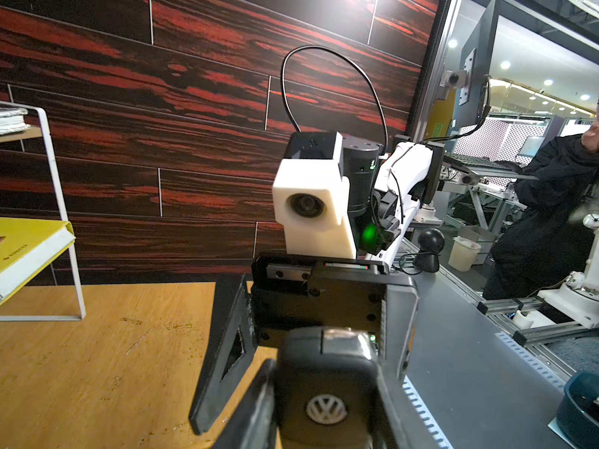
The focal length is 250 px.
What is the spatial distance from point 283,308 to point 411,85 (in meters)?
0.709

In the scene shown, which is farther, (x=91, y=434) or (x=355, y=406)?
(x=91, y=434)

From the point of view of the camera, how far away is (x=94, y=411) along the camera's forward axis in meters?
0.380

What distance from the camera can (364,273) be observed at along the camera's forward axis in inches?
6.76

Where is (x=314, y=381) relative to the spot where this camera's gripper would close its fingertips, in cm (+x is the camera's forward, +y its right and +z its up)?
(-2.6, -0.4, 1.1)

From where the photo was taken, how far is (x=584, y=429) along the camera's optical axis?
384 mm

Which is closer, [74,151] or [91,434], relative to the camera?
[91,434]

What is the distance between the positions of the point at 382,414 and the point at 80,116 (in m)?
0.673

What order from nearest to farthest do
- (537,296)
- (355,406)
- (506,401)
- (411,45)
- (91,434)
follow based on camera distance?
(355,406), (91,434), (506,401), (411,45), (537,296)

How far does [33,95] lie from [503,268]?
1.388 m

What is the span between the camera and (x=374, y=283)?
16.4 centimetres

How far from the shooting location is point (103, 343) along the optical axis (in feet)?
1.571

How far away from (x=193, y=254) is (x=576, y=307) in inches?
44.63

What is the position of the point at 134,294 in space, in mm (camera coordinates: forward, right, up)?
(598, -369, -149)

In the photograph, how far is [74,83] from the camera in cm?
49.7

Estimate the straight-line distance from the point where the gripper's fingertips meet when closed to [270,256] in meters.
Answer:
0.106

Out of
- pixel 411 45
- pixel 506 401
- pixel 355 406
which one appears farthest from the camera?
pixel 411 45

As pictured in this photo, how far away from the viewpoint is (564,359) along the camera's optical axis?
58.0 cm

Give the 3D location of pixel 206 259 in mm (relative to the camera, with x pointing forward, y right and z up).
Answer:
(687, -244, -87)

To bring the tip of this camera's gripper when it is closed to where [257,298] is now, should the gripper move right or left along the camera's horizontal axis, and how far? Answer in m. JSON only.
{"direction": "left", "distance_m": 0.038}

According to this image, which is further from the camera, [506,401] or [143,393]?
[506,401]

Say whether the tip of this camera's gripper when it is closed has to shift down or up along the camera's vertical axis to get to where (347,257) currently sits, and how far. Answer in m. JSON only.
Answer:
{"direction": "up", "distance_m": 0.028}

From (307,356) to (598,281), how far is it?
107.3 cm

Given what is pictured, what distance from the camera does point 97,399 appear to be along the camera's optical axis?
0.394 metres

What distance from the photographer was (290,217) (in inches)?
5.29

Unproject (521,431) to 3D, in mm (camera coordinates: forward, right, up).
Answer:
(411, 395, -347)

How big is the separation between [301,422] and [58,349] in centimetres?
58.5
